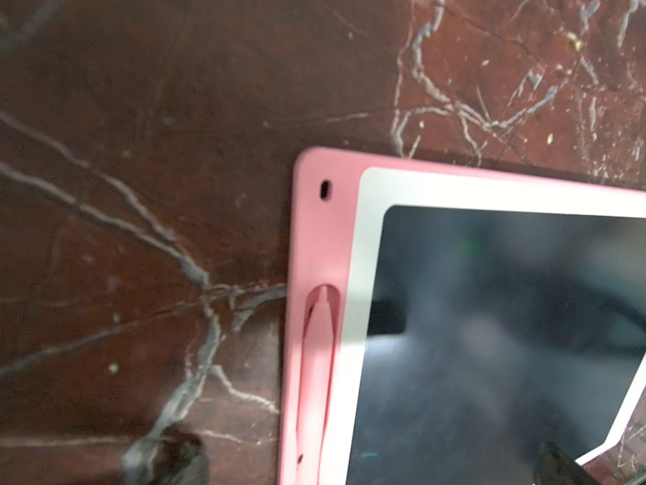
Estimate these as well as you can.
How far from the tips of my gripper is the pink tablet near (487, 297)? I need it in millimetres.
67
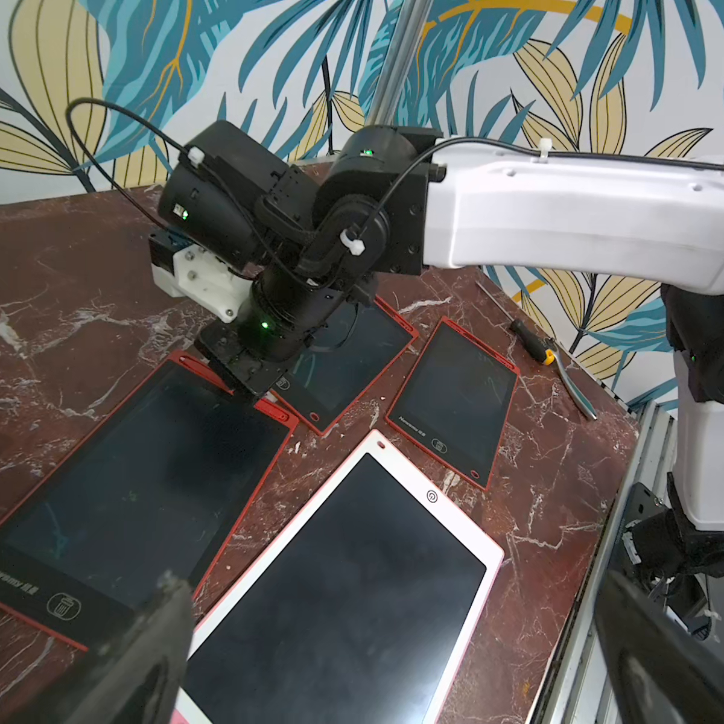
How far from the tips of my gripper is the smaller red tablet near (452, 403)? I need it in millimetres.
444
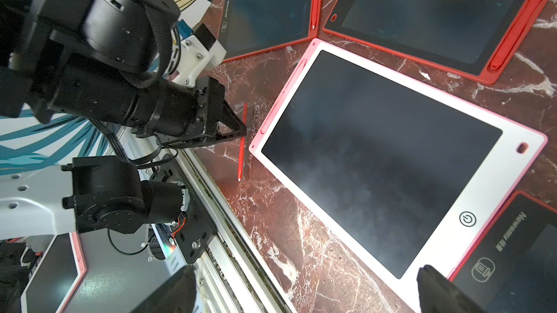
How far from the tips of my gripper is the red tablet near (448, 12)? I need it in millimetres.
299
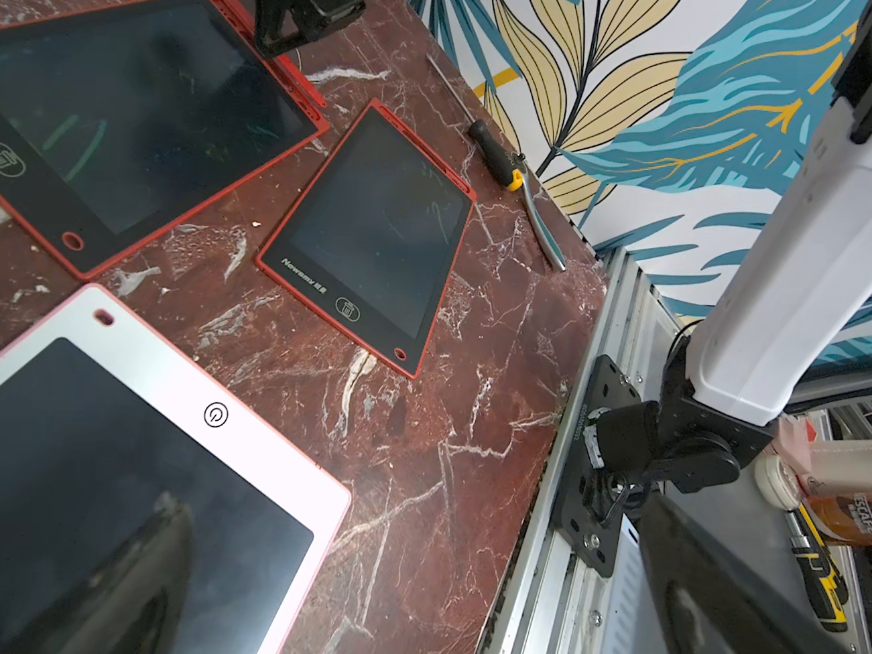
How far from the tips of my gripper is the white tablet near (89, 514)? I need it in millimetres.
193
